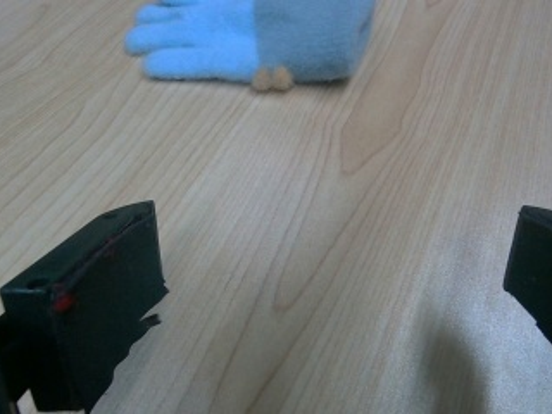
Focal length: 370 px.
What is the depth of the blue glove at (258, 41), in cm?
19.3
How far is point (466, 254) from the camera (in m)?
0.124
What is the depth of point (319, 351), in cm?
10.9
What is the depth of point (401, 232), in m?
0.130
